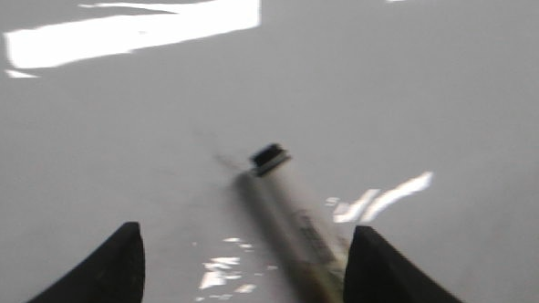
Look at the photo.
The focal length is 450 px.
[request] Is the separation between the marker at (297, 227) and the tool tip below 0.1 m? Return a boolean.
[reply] True
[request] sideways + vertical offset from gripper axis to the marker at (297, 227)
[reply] Right 0.022 m / down 0.034 m
